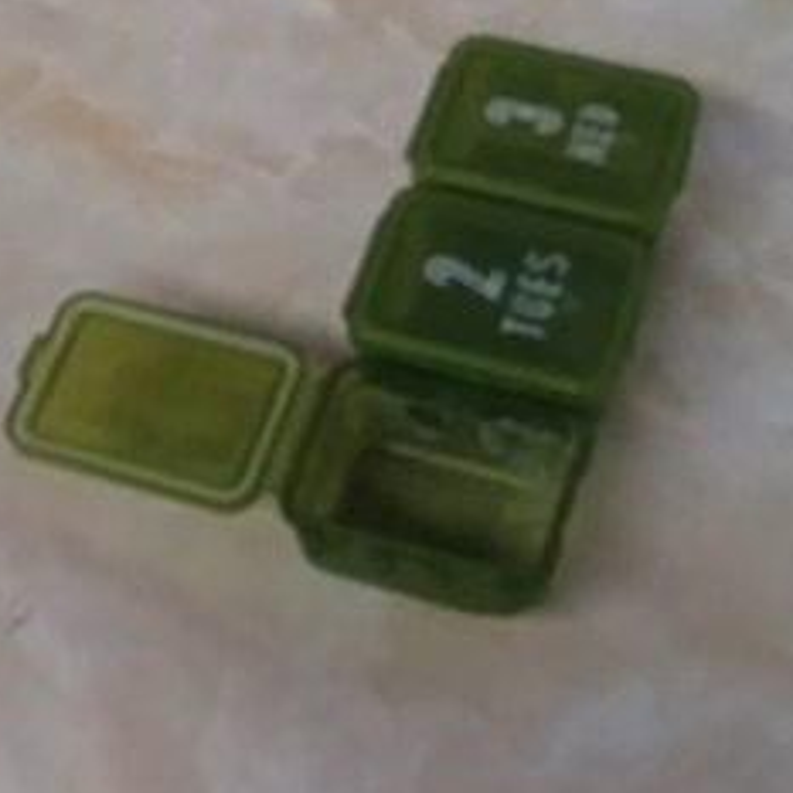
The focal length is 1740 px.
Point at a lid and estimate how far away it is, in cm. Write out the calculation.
Position in the image: (539, 127)
Edges: (431, 100), (686, 162)
Span in pixels = √((686 − 431)² + (162 − 100)²) = 262 px
Actual span ≈ 4.0 cm
Distance = focal length × actual span / span in pixels = 1740 × 4.0 / 262 = 26.6 cm
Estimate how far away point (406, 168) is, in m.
0.288
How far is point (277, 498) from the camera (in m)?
0.247
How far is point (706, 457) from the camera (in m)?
0.258
